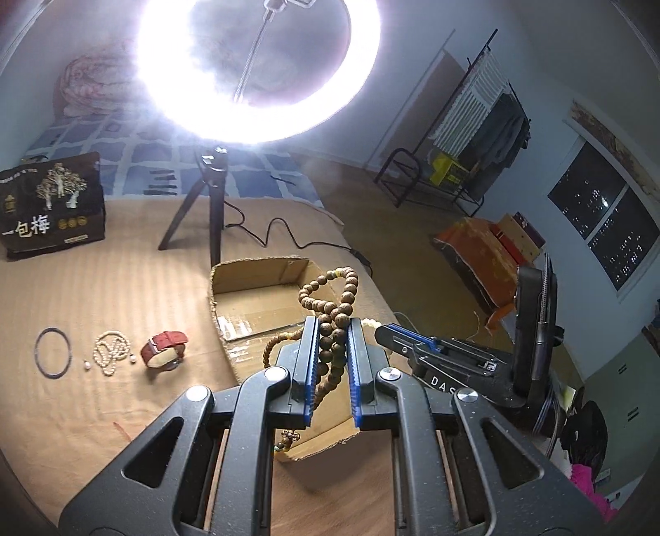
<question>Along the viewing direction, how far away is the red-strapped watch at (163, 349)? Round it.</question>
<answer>22 centimeters.</answer>
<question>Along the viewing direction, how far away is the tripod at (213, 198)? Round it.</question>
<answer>31 centimeters.</answer>
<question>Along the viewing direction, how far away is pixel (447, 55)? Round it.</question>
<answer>141 centimeters.</answer>
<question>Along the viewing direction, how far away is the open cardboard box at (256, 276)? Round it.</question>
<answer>37 centimeters.</answer>
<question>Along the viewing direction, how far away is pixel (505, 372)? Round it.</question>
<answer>14 centimeters.</answer>
